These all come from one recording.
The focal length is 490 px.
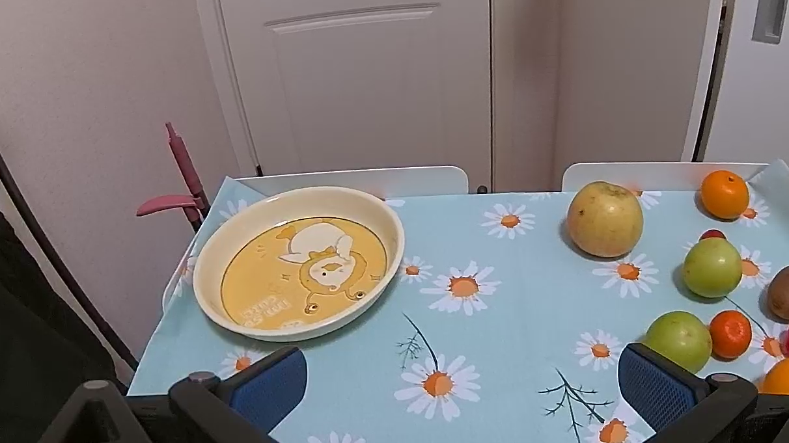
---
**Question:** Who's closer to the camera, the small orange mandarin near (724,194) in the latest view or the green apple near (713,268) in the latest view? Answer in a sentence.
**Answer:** Comparing how far the small orange mandarin near (724,194) in the latest view and the green apple near (713,268) in the latest view are from the camera, the nearer is the green apple.

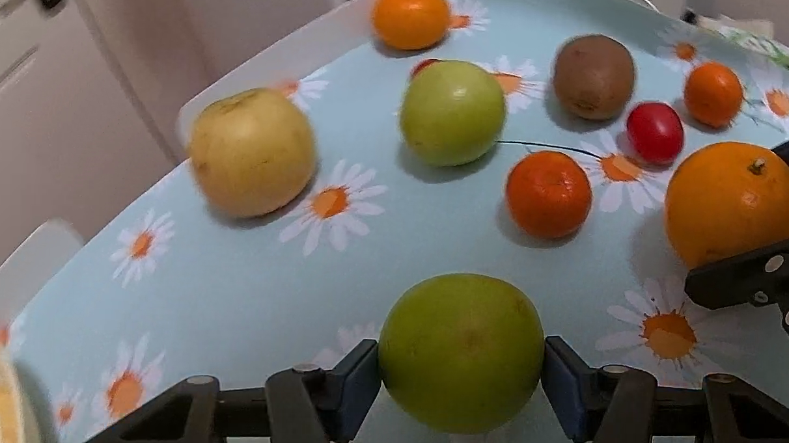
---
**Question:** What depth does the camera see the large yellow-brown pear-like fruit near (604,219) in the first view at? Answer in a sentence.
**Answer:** The large yellow-brown pear-like fruit near (604,219) in the first view lies at roughly 43 centimeters from the camera.

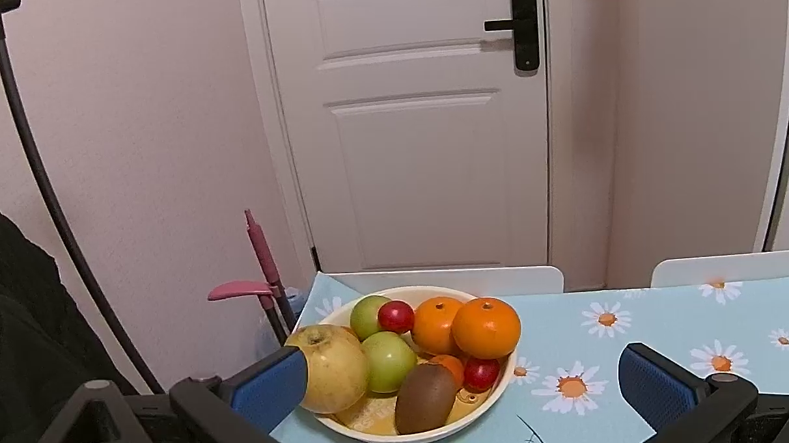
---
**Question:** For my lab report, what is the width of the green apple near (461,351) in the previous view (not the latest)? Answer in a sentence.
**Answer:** Side to side, the width of the green apple near (461,351) in the previous view (not the latest) is about 5 centimeters.

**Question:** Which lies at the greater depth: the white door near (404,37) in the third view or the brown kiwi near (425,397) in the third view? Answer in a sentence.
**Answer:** Of the white door near (404,37) in the third view and the brown kiwi near (425,397) in the third view, the one farther from the camera is the white door.

